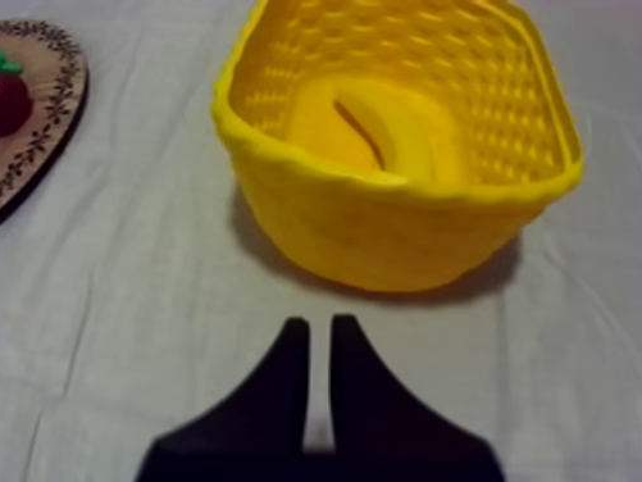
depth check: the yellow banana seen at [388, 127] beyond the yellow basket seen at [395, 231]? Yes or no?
yes
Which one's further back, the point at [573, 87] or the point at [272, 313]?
the point at [573, 87]
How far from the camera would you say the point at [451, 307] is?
28.5 centimetres
